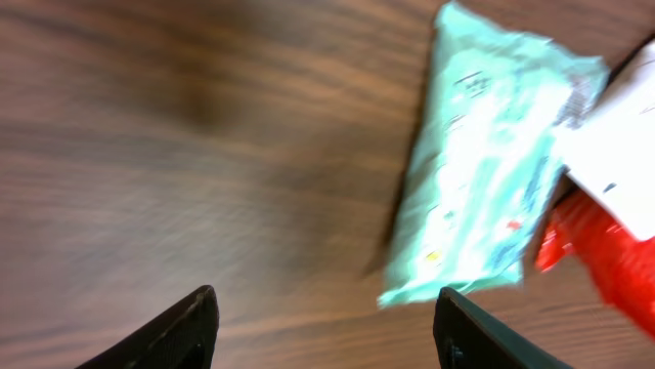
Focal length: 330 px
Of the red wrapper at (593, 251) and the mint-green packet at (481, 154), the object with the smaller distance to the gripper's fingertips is the mint-green packet.
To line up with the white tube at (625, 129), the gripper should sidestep right.
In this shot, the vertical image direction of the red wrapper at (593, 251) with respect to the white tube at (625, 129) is down.
